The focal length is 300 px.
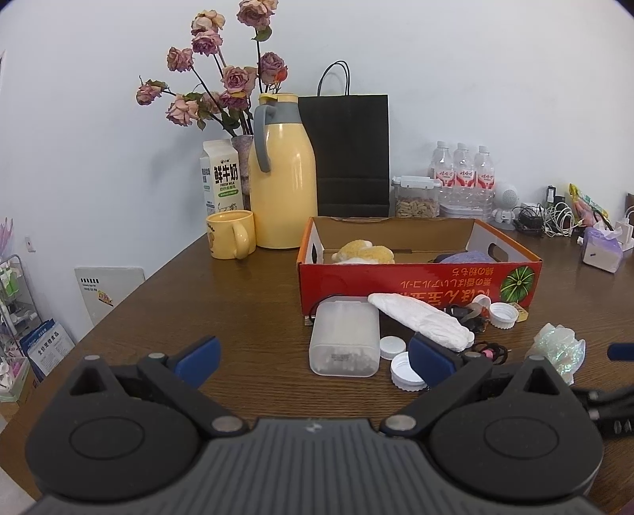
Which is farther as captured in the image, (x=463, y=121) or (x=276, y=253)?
(x=463, y=121)

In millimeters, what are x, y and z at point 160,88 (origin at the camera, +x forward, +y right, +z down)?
(548, -371, -422)

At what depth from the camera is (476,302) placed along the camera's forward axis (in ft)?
1.025

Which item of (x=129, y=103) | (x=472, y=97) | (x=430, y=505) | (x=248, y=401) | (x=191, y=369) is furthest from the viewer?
(x=129, y=103)

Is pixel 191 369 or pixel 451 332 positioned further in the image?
pixel 451 332

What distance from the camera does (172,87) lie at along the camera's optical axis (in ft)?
2.302

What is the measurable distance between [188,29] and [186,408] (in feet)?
3.286

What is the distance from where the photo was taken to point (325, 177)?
678 millimetres

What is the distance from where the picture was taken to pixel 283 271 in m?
0.493

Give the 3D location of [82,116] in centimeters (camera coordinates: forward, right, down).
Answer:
(73.5, -85.8, -54.5)

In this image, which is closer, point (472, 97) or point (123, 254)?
point (472, 97)

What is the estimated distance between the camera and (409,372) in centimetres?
23.9

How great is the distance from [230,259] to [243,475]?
0.530m

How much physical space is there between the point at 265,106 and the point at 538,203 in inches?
30.41

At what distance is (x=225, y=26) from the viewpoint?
62.2cm

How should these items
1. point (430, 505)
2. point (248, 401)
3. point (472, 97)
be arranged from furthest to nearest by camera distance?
1. point (472, 97)
2. point (248, 401)
3. point (430, 505)

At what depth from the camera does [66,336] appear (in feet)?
3.597

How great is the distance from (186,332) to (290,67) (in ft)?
2.319

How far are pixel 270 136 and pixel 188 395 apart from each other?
0.530m

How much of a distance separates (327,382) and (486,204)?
0.705m

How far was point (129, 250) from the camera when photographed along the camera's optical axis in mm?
917

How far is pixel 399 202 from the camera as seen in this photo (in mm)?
666

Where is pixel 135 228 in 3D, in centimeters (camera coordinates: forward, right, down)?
(88.3, -61.9, -12.2)
